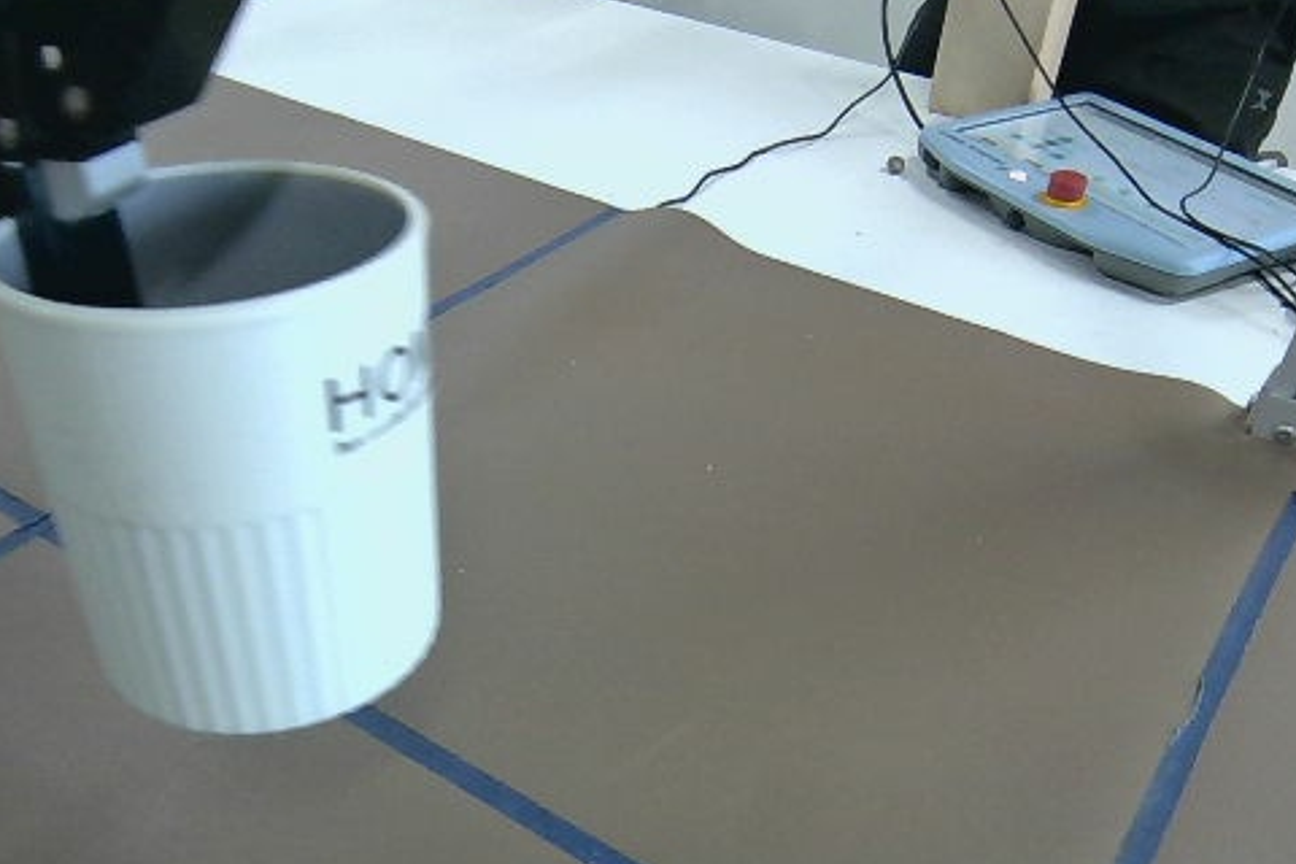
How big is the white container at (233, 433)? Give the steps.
Actual size ~ 12.4 cm
Opposite edges: (175, 169), (350, 706)
Size in pixels = sqrt((350 - 175)**2 + (706 - 169)**2) = 565 px
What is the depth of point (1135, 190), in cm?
97.9
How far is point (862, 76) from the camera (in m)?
1.263
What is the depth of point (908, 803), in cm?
40.1
